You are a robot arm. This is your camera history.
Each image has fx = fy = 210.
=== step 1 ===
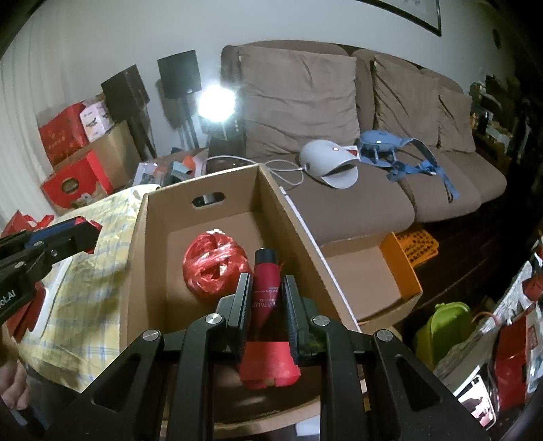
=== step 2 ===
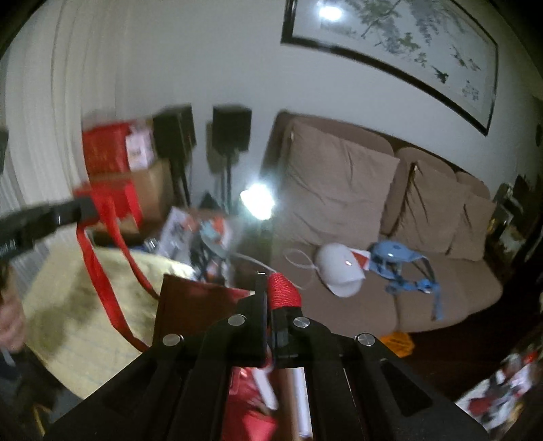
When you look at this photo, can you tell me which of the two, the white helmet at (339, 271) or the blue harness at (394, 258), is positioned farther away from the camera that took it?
the blue harness
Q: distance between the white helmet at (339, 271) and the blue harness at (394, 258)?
~0.353 m
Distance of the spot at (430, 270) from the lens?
~0.812 m
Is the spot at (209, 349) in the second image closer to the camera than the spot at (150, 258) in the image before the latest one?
yes
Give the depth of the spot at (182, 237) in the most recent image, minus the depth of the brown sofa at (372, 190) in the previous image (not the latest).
0.224 m
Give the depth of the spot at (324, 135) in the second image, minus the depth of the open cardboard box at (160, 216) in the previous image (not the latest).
0.500 m
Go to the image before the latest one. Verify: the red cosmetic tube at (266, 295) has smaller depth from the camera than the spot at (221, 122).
yes
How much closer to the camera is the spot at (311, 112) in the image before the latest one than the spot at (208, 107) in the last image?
0.236 m
